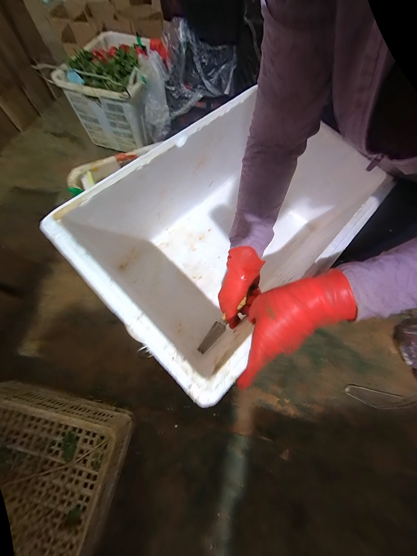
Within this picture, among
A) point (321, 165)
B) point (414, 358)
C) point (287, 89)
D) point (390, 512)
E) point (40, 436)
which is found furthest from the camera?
point (414, 358)

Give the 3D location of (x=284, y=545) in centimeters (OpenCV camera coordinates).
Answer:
(25.1, 88.6, 61.7)

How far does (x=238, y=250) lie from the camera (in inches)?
12.71

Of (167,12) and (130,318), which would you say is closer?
(130,318)

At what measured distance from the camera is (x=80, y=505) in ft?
1.678

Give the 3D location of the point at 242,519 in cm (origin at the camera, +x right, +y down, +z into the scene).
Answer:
(11.5, 82.1, 63.3)

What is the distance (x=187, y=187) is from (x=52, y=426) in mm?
810

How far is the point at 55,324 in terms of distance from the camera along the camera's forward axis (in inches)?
32.59

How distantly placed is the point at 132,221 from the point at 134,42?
5.271 feet

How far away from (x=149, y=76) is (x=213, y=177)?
40.61 inches

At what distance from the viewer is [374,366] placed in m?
0.826

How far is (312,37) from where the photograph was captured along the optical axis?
0.157 meters

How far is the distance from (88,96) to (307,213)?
128.7 cm

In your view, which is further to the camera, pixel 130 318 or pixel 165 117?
pixel 165 117

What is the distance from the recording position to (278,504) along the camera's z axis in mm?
654

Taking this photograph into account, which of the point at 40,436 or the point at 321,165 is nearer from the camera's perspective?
the point at 321,165

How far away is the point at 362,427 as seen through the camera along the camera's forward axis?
0.727m

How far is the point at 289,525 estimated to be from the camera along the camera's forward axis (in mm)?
637

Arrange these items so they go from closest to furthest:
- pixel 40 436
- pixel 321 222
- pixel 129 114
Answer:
pixel 321 222, pixel 40 436, pixel 129 114

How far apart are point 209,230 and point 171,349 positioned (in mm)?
365

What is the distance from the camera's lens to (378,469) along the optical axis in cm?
67.7

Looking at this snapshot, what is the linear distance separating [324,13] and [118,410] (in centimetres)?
101.9

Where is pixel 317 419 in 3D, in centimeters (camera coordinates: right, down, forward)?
(43.0, 56.0, 73.5)
